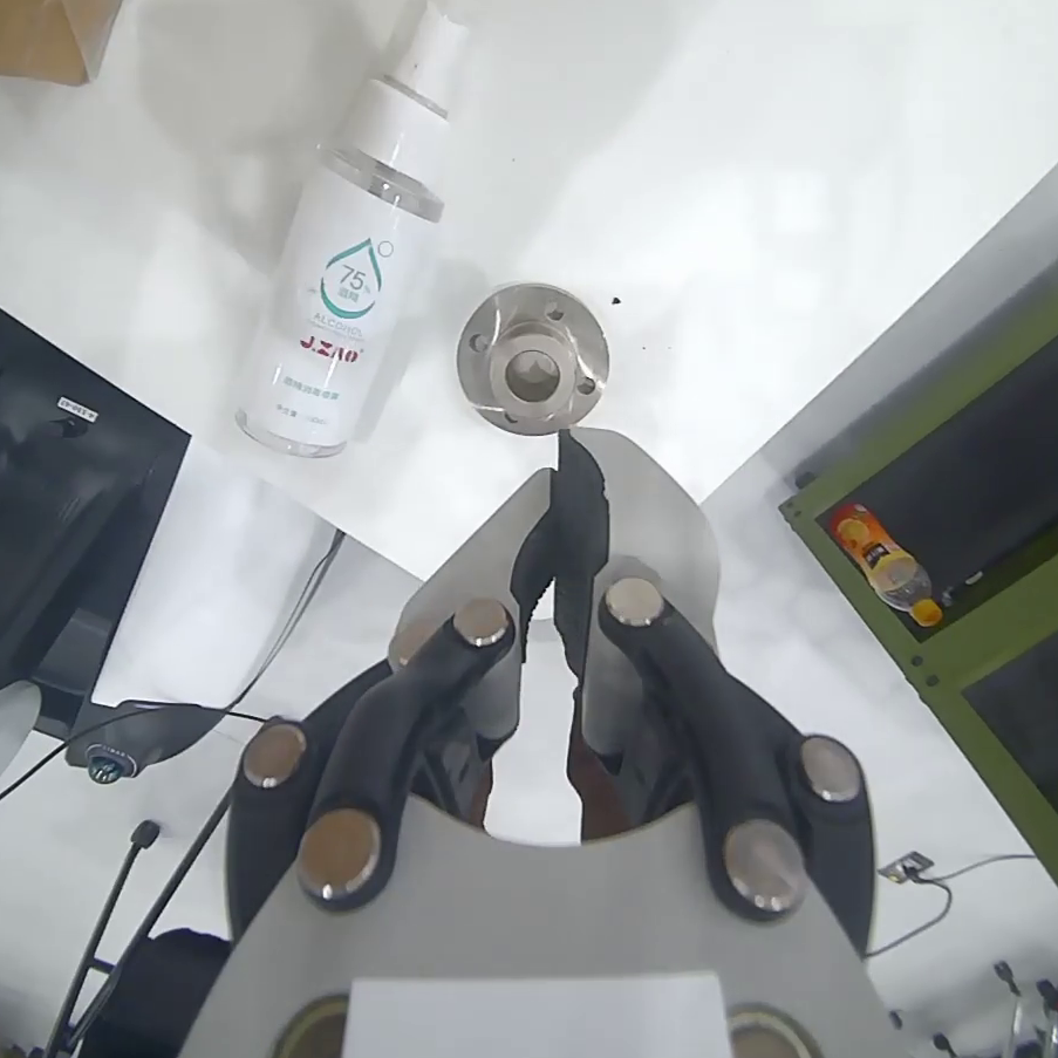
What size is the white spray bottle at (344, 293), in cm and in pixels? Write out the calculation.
Actual span ≈ 15.0 cm
Edge pixels: (291, 454), (439, 8)
Span in the image = √((439 - 291)² + (454 - 8)²) = 470 px
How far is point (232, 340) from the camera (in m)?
0.21
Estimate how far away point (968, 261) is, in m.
0.78
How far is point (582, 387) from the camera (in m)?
0.21
